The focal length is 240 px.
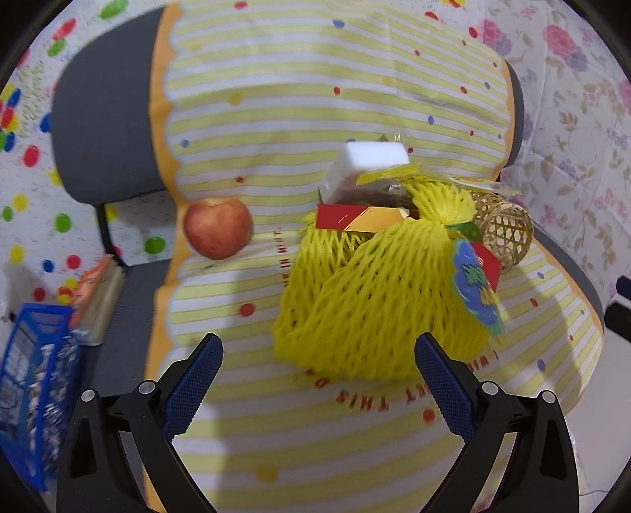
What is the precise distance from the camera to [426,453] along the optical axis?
11.2 cm

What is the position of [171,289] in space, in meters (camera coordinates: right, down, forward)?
(-0.153, 0.022, 0.221)

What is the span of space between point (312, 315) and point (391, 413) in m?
0.09

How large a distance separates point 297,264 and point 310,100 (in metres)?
0.18

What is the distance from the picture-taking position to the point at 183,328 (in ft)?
0.63

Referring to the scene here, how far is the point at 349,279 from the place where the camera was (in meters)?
0.14

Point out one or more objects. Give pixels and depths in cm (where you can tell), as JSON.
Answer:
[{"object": "blue plastic basket", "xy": [27, 379]}, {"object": "yellow striped cloth", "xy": [315, 98], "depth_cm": 21.9}, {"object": "yellow foam net bag", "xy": [366, 299]}, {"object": "white foam block", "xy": [370, 158], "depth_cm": 20.3}, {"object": "book", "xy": [96, 292]}, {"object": "red apple", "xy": [217, 227], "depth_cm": 23.4}]

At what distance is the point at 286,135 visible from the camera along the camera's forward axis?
23.8 cm

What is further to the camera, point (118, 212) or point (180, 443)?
point (118, 212)

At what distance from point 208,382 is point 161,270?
222 millimetres

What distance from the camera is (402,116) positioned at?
25.9 cm

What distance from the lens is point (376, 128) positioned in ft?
0.86

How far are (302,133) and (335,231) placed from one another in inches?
5.45

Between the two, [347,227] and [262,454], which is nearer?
[262,454]

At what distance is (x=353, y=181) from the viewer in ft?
0.72

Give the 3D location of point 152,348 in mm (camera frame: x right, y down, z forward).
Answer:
(-149, 71, 174)

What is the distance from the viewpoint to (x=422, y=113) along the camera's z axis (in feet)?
0.86

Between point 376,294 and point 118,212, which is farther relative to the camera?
point 118,212
